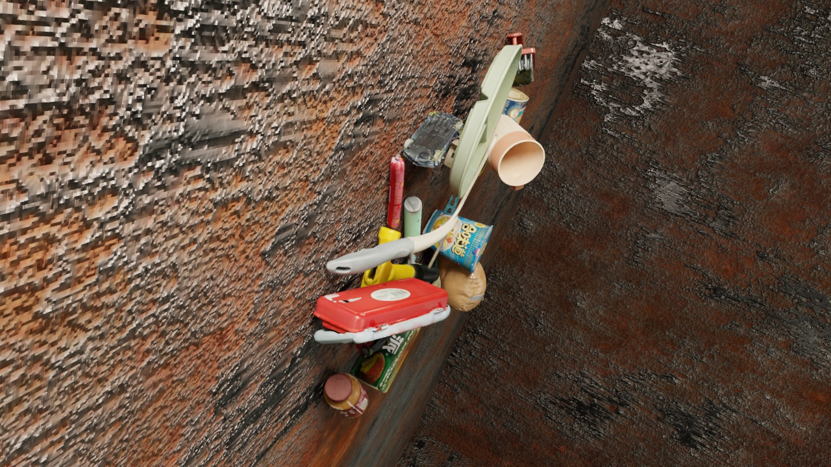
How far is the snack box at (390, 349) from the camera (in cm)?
112.9
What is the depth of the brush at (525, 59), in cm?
103.9
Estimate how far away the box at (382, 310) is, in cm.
75.2
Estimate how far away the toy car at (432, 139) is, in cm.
75.8
